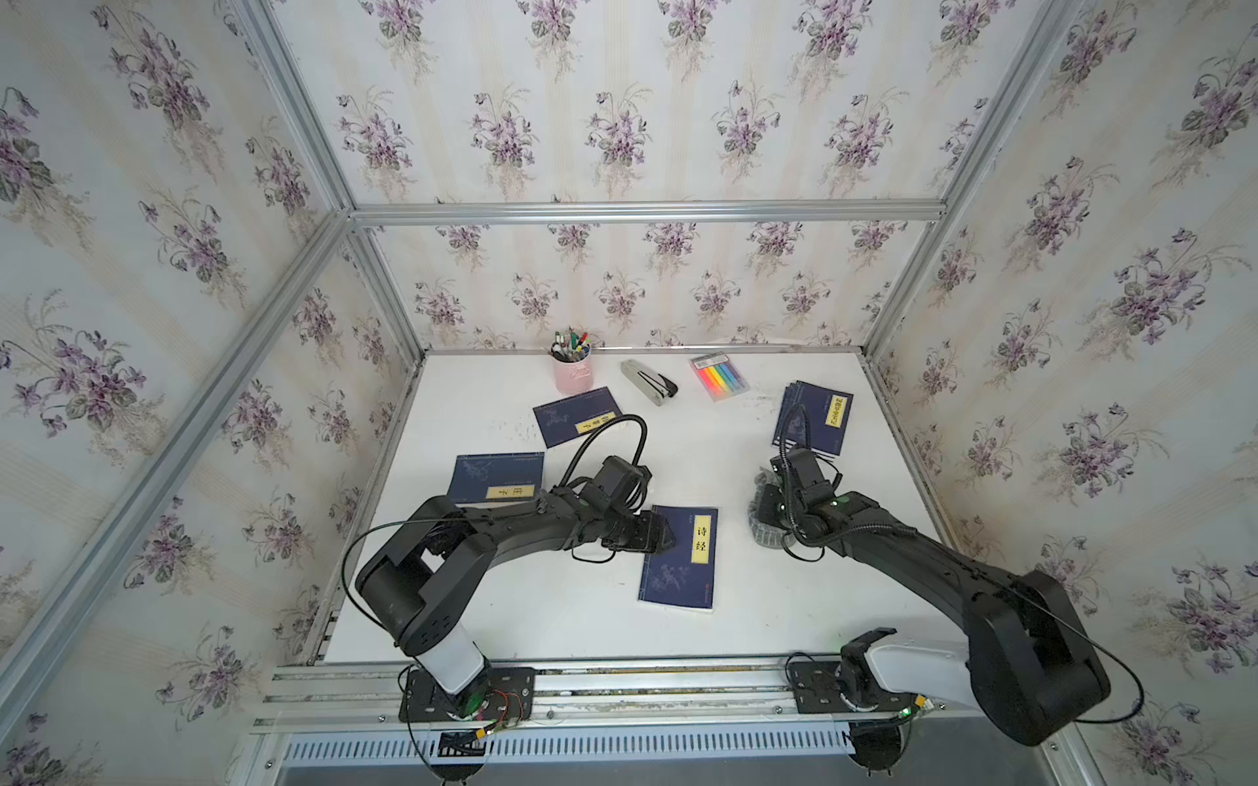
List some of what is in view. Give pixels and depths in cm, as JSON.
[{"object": "grey black stapler", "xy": [656, 392], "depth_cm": 111.9}, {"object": "blue book", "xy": [563, 420], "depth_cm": 108.6}, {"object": "aluminium base rail", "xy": [757, 691], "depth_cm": 76.4}, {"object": "blue book", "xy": [482, 479], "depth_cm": 98.4}, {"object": "pink pen cup", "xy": [573, 380], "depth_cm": 108.1}]
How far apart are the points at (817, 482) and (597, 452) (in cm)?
48.6
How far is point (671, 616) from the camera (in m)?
0.824
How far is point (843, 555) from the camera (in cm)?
62.2
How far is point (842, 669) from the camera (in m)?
0.680
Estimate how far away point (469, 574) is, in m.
0.458
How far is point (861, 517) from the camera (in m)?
0.605
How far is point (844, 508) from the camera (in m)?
0.632
